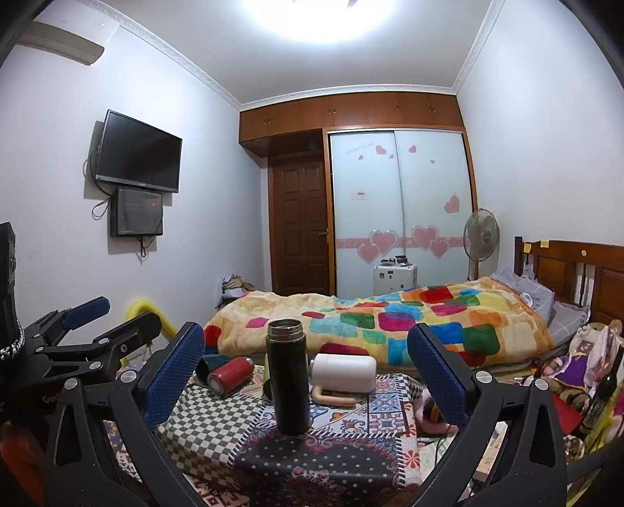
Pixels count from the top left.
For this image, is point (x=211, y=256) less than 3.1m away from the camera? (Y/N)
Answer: Y
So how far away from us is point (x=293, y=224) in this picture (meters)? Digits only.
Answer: 3.142
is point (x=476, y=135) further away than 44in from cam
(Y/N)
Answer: Y
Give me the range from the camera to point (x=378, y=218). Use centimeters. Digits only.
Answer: 227.1
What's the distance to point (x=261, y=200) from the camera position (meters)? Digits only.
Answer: 3.207
